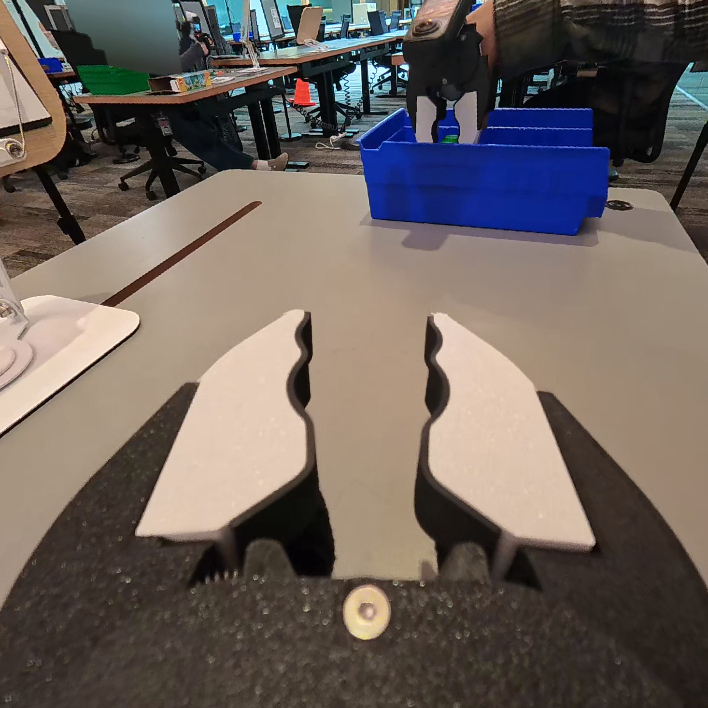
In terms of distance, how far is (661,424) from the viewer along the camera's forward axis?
0.249m

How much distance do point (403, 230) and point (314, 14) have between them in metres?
3.563

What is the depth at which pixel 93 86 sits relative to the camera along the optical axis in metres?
2.124

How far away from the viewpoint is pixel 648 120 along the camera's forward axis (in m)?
1.654

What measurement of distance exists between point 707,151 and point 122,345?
4216mm

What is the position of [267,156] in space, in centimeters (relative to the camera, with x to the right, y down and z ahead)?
(-70.6, -162.6, 319.4)

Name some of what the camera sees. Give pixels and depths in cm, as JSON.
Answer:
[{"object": "grey table", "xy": [509, 332], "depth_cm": 33.3}, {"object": "blue bin", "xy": [484, 182], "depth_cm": 44.8}]

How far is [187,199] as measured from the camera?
657mm

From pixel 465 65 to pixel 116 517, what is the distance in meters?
0.511

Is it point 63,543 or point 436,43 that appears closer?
point 63,543

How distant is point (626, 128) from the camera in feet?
5.542

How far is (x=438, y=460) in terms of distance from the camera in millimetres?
74

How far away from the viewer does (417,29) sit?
35.6 centimetres

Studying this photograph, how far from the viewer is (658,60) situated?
1.269 feet

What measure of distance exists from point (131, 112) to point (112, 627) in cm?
279.7

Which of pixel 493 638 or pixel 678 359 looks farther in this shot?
pixel 678 359

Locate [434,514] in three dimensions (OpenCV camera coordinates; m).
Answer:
(0.015, 0.030, 0.074)

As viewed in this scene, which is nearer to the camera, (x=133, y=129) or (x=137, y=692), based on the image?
(x=137, y=692)
